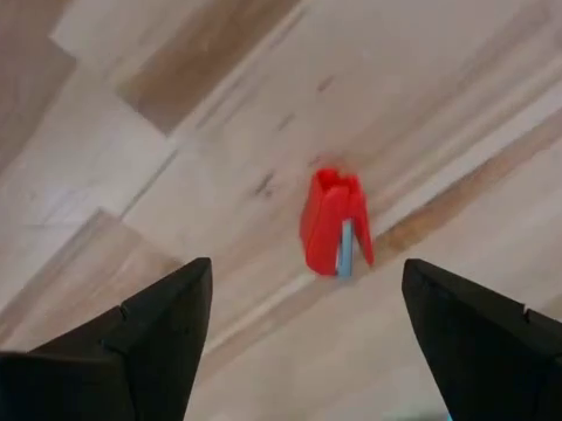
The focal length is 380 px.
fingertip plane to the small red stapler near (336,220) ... 28mm
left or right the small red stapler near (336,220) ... right
